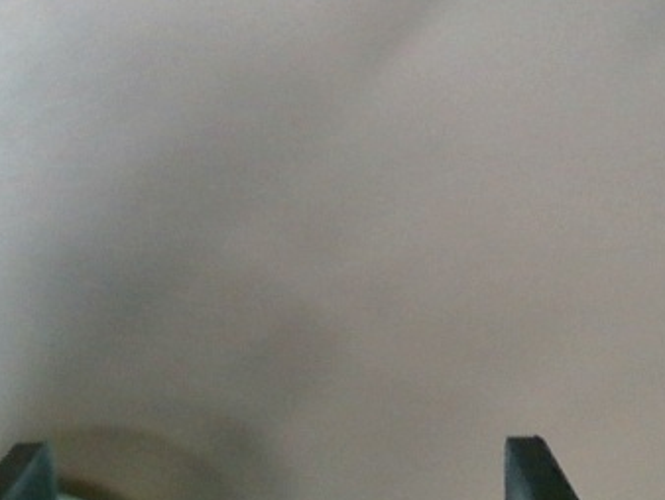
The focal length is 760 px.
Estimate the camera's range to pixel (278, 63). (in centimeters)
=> The depth is 27.2 centimeters.
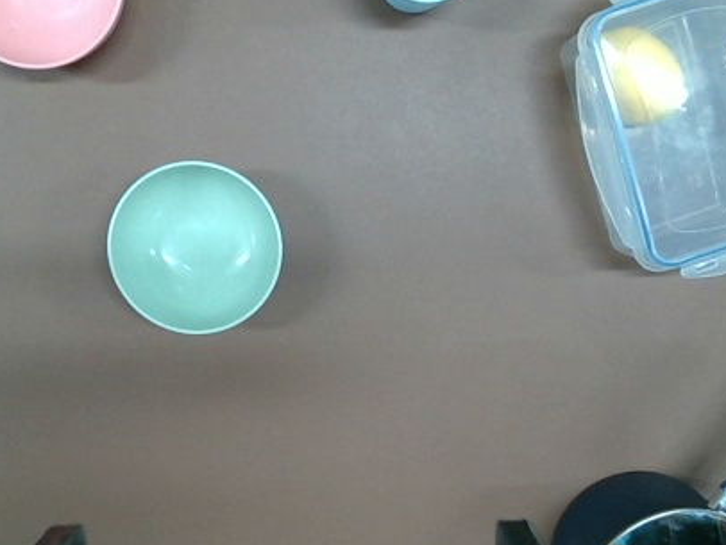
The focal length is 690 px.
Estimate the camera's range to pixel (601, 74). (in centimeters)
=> The depth is 51.4 centimeters.
